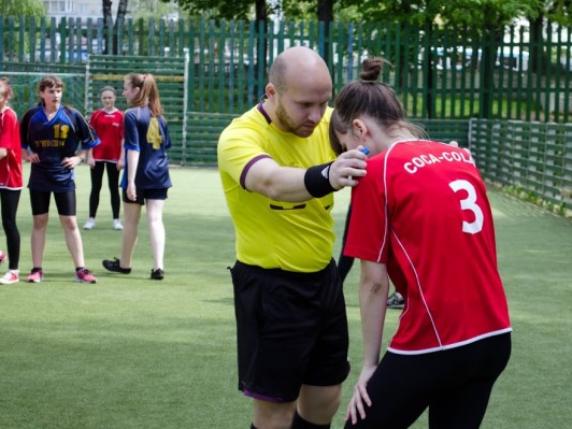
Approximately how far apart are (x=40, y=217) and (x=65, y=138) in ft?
2.40

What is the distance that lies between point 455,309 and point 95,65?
27.6 meters

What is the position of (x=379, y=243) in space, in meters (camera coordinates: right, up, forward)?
(0.28, -0.09, 3.82)

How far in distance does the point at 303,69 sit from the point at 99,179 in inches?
468

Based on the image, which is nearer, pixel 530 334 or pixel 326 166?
pixel 326 166

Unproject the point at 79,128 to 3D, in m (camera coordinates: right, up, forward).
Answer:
(-1.84, 0.76, 11.17)

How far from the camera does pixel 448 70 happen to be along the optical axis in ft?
103

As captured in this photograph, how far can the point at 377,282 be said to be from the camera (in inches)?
152

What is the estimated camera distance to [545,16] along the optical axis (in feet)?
132

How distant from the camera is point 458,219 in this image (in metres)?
3.73

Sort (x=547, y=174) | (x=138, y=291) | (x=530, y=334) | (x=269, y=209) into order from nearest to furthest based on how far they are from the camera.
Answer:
(x=269, y=209) < (x=530, y=334) < (x=138, y=291) < (x=547, y=174)

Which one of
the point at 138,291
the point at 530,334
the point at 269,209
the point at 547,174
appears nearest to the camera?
the point at 269,209

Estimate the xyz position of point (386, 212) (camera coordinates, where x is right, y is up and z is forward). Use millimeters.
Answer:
(303, 6, 3789)

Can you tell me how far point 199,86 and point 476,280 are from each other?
27.4m

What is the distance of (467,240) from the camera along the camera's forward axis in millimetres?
3740

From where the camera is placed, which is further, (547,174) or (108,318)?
(547,174)

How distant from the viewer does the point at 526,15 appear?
118ft

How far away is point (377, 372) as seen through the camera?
384 centimetres

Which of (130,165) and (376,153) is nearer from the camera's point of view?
(376,153)

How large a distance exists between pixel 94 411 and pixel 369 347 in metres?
3.10

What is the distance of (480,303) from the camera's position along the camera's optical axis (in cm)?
377

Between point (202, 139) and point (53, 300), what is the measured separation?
20650 mm

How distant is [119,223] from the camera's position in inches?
632
